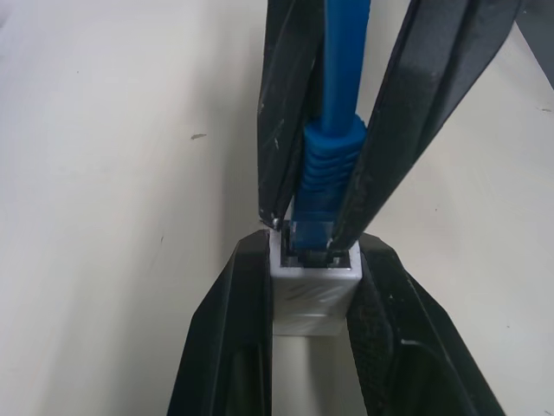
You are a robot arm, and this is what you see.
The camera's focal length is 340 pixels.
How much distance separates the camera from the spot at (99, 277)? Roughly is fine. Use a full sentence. Seen from the camera, the spot at (99, 277) lies at a depth of 10 cm.
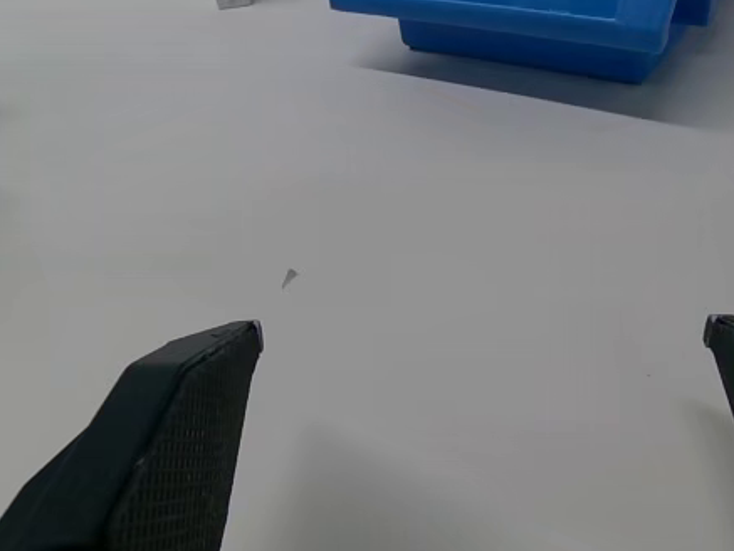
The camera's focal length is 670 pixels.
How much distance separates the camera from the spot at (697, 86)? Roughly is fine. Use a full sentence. Seen from the camera, the spot at (697, 86) lies at a depth of 21 cm.
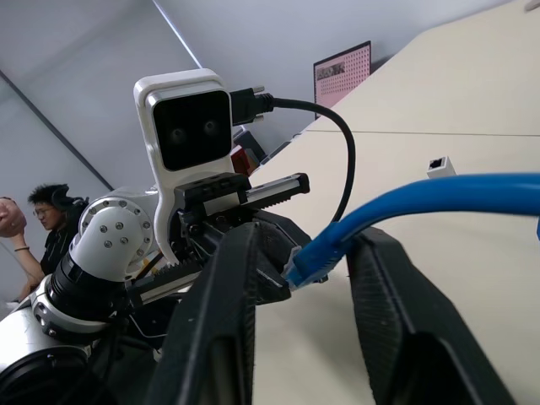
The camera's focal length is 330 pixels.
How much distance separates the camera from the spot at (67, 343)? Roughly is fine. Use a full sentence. Seen from the camera, the spot at (67, 343) lies at a depth of 27 cm.
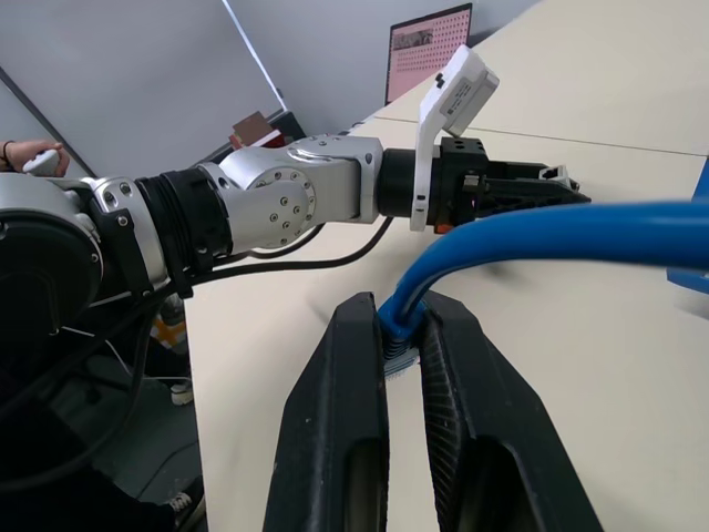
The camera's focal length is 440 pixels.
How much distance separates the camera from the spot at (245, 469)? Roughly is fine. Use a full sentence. Seen from the camera, the spot at (245, 469) lies at a depth of 27 cm.
